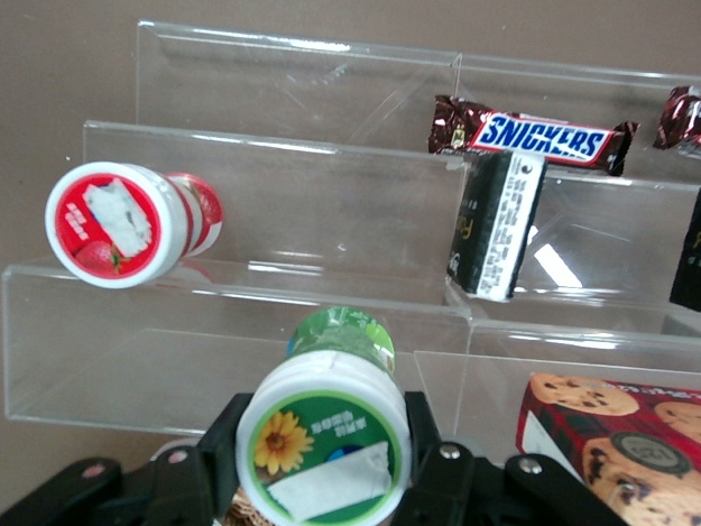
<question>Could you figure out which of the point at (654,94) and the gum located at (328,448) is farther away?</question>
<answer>The point at (654,94) is the more distant one.</answer>
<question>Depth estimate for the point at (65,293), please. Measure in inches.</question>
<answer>8.4 inches or so.</answer>
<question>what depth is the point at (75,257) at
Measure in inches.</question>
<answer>The depth is 7.4 inches.</answer>
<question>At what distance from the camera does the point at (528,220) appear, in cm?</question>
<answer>Its depth is about 21.3 centimetres.</answer>
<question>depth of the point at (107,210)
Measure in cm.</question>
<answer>Its depth is about 18.4 centimetres.</answer>
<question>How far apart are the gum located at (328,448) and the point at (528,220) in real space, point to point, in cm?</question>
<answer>14.9 centimetres or so.</answer>
